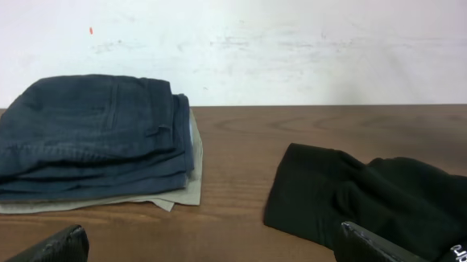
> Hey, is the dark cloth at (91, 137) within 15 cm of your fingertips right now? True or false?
false
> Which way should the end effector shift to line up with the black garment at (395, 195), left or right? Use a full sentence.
Measured against the claw, the black garment at (395, 195) lies right.
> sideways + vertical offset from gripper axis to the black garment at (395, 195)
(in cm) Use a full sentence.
To center the black garment at (395, 195) on the tool axis, the gripper moves 23.1 cm to the right and 12.8 cm down.
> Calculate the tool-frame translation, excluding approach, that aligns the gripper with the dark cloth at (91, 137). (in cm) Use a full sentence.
To center the dark cloth at (91, 137) on the tool axis, the gripper moves 15.7 cm to the left and 6.9 cm down.
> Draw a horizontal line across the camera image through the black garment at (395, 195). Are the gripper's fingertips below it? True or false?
True.
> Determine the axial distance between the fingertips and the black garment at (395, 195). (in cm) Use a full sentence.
To be level with the black garment at (395, 195), the gripper must still advance 19.4 cm.
